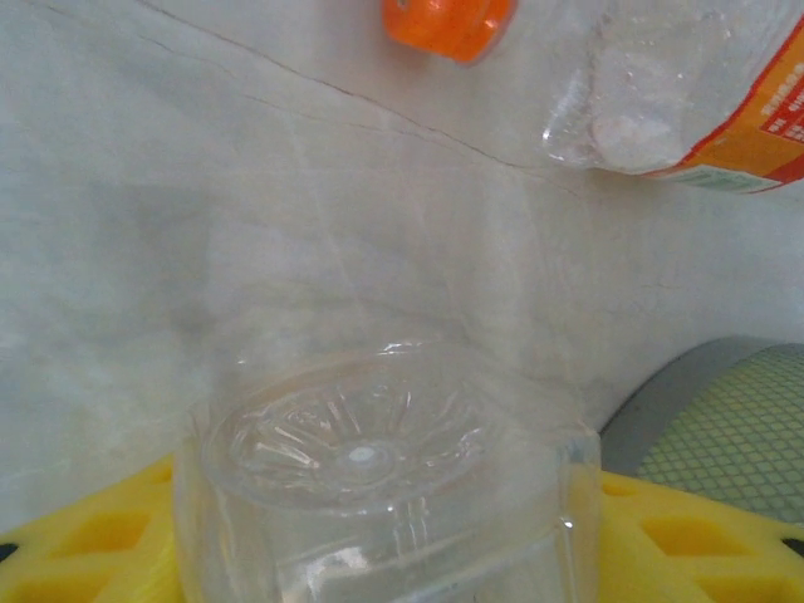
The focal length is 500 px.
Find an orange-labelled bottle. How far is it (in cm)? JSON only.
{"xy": [704, 102], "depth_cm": 10.3}
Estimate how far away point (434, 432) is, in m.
0.111
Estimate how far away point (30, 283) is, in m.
0.085
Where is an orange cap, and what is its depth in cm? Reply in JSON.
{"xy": [451, 23], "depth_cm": 9.4}
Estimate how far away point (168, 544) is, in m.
0.063
